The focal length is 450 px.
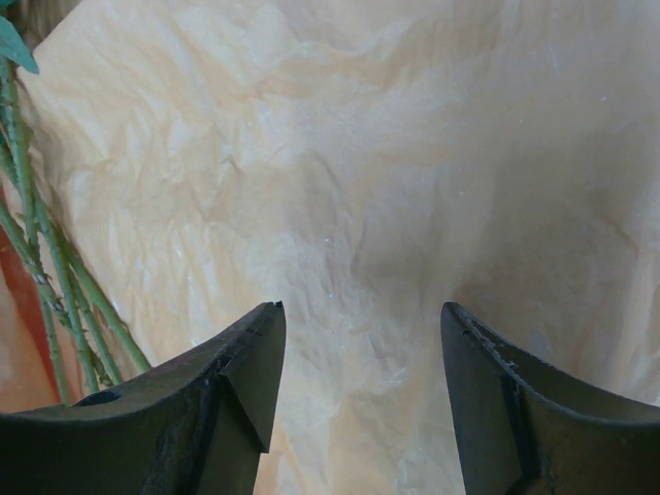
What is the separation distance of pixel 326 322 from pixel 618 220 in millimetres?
111

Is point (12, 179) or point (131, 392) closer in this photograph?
point (131, 392)

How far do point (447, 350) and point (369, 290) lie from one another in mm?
40

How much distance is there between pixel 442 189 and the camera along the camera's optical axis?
0.141 m

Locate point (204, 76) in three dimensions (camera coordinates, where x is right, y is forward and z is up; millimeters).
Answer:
(-50, 187, 69)

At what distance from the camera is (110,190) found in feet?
0.798

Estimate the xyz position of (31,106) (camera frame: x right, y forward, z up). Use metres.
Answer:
(-0.152, 0.242, 0.072)

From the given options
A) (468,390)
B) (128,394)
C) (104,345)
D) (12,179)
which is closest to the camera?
(128,394)

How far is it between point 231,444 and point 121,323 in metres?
0.200

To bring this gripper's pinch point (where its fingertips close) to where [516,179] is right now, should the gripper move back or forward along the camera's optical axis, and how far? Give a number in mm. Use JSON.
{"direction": "back", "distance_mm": 21}

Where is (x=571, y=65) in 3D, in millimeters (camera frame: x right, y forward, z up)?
(65, 113, 49)

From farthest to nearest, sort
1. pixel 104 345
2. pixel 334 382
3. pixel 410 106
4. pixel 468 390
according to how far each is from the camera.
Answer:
1. pixel 104 345
2. pixel 334 382
3. pixel 410 106
4. pixel 468 390

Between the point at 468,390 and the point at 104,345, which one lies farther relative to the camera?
the point at 104,345

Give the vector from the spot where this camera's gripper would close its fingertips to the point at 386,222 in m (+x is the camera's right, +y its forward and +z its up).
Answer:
(0.010, 0.007, 0.030)

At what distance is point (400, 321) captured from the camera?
16.1cm

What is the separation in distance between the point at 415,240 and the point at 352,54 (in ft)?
0.217

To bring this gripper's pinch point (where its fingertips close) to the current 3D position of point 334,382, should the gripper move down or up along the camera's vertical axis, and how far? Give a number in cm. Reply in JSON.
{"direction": "down", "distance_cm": 3.5}

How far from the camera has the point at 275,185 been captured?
0.591 feet

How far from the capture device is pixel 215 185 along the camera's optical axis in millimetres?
199

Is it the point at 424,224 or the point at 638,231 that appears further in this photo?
the point at 424,224

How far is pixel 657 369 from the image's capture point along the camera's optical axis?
117 millimetres

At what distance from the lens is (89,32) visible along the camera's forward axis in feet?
0.626

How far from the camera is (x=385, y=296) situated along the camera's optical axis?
16.3cm

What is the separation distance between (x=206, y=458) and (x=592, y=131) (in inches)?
4.73

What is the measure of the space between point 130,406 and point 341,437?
139 mm

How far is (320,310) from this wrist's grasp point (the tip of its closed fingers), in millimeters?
36

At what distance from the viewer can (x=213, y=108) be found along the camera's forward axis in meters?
0.189
